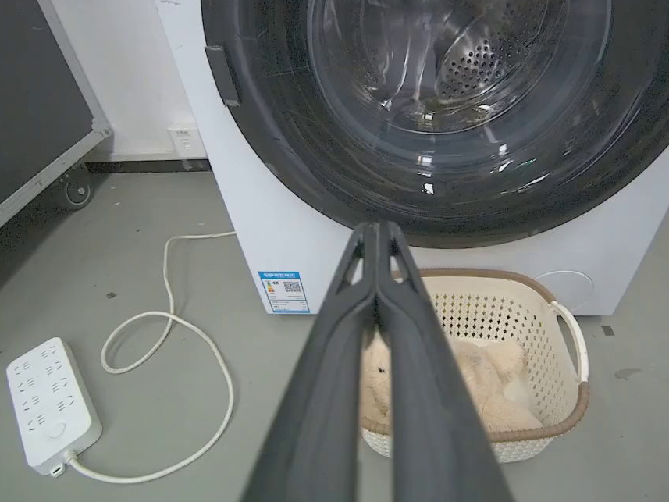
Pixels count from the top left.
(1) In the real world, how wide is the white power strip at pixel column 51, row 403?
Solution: ~11.0 cm.
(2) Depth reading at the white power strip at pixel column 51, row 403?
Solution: ~58.6 cm.
